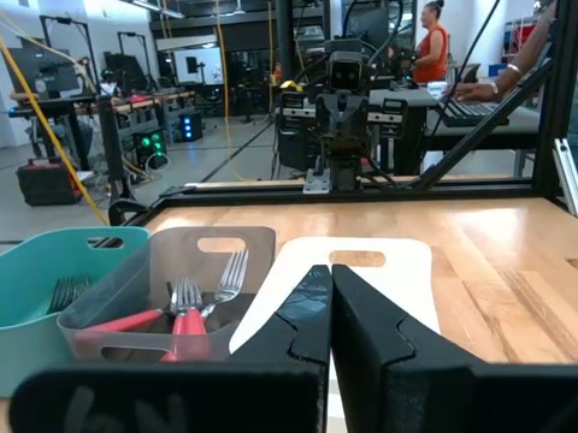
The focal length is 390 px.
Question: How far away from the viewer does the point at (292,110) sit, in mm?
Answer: 593 mm

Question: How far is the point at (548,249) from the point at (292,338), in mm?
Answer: 567 mm

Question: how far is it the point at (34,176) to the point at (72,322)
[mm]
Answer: 4037 mm

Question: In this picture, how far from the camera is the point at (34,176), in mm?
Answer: 3650 mm

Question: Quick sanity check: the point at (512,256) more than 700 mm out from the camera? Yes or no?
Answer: no

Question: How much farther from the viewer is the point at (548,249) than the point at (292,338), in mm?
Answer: 449 mm

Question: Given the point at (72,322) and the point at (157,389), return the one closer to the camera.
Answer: the point at (157,389)

